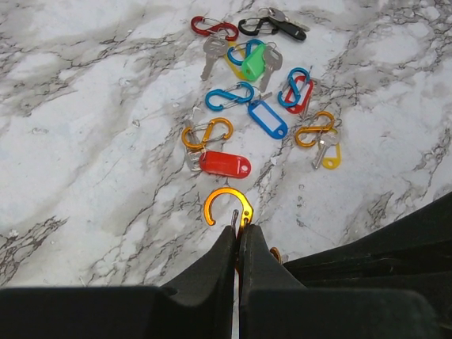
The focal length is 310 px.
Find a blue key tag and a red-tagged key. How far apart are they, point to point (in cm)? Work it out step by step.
Blue key tag: at (261, 112), depth ≈ 31.3 cm
Red-tagged key: at (215, 162), depth ≈ 28.6 cm
Difference across the image ≈ 6.8 cm
Depth difference = 31.3 − 28.6 = 2.7 cm
Straight-line distance = √(difference across the image² + depth difference²) = √(6.8² + 2.7²) = 7.3 cm
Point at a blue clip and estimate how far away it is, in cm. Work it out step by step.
Position in the image: (236, 99)
Edge pixels: (205, 103), (253, 89)
Size in the image = √((253 − 205)² + (103 − 89)²) = 50 px
Actual size ≈ 5.2 cm
Depth = focal length × actual size / size in the image = 310 × 5.2 / 50 = 32.2 cm
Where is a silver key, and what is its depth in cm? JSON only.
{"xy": [215, 47], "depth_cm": 32.3}
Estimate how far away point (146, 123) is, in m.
0.29
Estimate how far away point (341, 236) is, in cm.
29.8
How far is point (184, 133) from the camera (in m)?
0.28
